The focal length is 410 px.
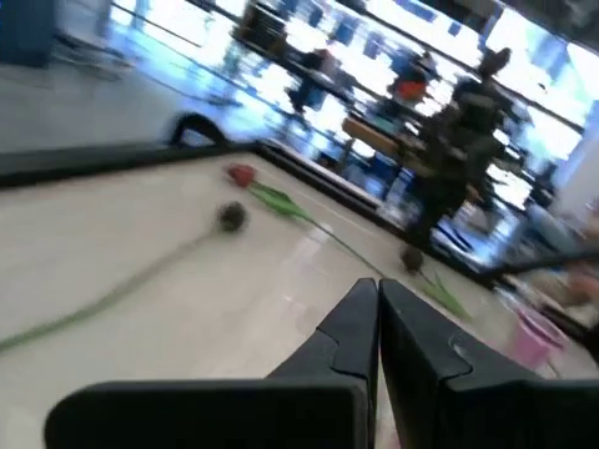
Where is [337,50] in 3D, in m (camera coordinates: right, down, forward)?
(0.370, -1.653, 3.829)

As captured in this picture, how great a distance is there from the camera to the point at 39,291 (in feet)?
0.993

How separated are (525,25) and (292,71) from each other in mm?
2201

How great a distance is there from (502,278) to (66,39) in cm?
430.0

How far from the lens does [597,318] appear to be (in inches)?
26.51

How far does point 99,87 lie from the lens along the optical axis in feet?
11.646

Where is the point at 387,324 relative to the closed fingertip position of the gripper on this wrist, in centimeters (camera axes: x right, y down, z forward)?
(-0.2, 0.2, -2.1)

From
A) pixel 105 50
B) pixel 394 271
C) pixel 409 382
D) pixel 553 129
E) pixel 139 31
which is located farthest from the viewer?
pixel 139 31

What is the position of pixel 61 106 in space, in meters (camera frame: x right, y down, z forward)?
(-1.604, -0.802, 2.910)

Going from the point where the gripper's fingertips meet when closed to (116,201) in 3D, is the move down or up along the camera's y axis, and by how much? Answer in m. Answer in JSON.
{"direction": "up", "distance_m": 0.045}

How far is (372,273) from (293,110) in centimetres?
369.9

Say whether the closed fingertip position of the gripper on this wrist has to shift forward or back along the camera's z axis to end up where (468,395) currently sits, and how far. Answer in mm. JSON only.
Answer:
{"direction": "back", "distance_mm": 60}

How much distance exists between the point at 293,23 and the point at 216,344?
13.576 ft

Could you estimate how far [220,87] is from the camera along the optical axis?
4370mm

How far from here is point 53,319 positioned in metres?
0.286

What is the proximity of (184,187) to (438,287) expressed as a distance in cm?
40.6

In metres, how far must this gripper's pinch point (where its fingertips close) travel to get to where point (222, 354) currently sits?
0.240

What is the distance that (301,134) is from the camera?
4060 millimetres

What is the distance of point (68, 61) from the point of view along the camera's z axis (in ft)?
12.317

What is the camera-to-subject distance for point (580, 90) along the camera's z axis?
3.316m

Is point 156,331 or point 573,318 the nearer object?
point 156,331

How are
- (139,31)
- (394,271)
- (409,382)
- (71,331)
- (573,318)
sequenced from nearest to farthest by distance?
(409,382) → (71,331) → (394,271) → (573,318) → (139,31)

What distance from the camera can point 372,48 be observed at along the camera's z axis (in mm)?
3715

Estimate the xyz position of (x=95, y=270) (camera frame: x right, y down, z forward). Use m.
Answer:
(-0.165, 0.037, 0.345)

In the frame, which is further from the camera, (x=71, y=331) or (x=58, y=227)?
(x=58, y=227)

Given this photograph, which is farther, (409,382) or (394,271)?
(394,271)

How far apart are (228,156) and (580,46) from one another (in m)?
3.893
